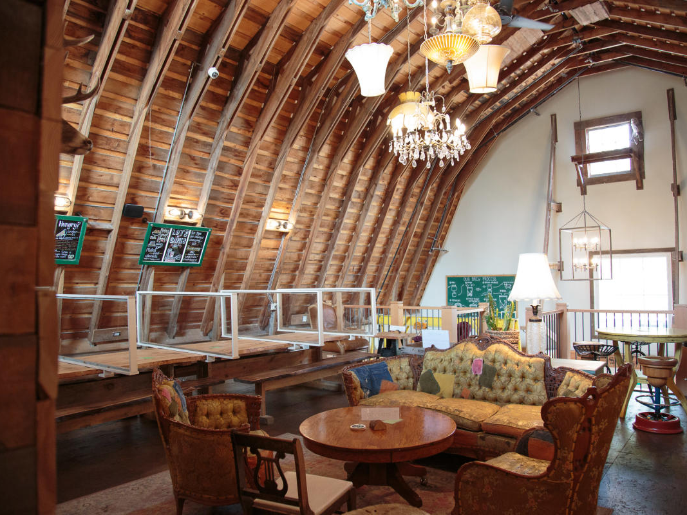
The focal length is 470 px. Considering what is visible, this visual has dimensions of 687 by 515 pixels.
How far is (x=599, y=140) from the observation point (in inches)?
399

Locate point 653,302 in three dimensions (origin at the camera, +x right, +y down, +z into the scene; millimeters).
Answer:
(6174, 892, 9342)

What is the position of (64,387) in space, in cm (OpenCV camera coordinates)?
(-252, 117, 427)

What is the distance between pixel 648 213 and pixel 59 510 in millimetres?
10522

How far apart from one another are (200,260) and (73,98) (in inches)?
218

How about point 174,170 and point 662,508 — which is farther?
point 174,170

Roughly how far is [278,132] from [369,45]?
3.54 metres

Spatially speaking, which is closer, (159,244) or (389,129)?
(159,244)

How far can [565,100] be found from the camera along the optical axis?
10.5 m

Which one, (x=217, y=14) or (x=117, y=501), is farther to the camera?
(x=217, y=14)

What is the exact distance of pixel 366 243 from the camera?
33.9 ft

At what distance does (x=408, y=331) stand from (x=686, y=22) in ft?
20.6

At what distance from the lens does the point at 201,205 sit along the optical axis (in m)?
6.83

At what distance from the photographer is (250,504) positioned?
8.01ft

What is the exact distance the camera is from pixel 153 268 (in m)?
6.81

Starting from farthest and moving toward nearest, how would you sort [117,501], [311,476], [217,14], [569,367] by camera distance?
[217,14] → [569,367] → [117,501] → [311,476]

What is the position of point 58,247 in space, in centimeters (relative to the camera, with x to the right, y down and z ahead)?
(-338, -12, 562)

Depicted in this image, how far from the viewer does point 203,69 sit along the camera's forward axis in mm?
5852

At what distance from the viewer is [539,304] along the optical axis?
16.4ft

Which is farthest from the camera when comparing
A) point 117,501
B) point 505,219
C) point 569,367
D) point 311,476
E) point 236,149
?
point 505,219

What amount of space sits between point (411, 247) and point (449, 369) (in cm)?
714

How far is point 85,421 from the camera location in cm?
410

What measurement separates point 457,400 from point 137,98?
16.6ft
